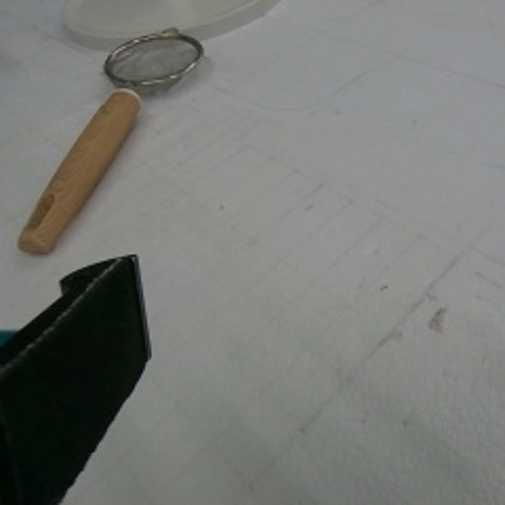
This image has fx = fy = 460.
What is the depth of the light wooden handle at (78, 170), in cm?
23.0
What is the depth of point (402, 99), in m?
0.279
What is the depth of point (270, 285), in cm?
19.4
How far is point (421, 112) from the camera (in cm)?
26.7
